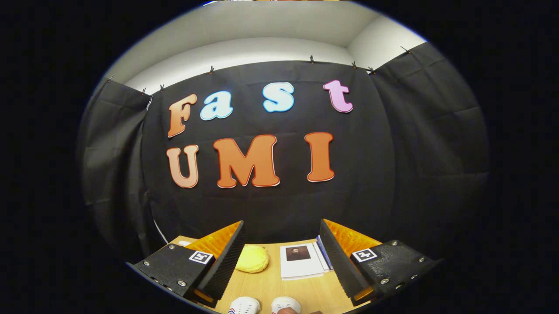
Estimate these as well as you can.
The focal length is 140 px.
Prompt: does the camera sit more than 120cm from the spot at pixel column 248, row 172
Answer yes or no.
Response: No

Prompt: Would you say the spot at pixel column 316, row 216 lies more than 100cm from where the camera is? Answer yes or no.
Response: No

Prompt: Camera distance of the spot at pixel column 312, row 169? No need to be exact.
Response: That's 81cm.

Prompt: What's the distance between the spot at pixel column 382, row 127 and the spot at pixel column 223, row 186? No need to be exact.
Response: roughly 117cm

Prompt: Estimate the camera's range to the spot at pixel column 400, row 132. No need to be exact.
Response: 76cm.

